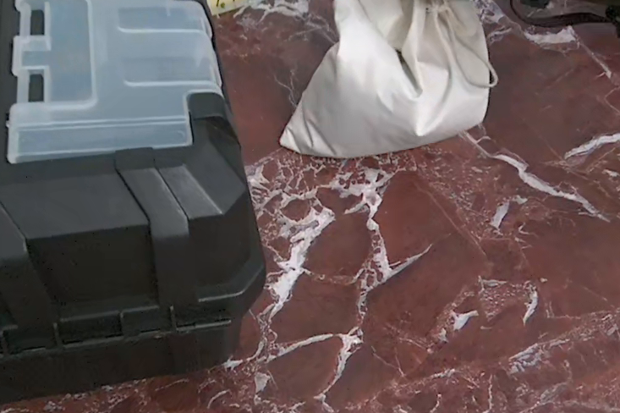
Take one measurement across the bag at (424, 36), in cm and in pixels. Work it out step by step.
Real span: about 13.0 cm
Edges: (334, 5), (488, 58)
Span in the image = sqrt((488 - 334)^2 + (58 - 5)^2) = 163 px
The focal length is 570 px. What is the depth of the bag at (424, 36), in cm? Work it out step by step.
Distance = focal length * real span / span in the image = 570 * 13.0 / 163 = 45.5 cm
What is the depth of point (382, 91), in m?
0.450
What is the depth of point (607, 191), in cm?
53.3
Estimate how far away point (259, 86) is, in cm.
56.0
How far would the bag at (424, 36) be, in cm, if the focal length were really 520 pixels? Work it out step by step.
Distance = focal length * real span / span in the image = 520 * 13.0 / 163 = 41.5 cm
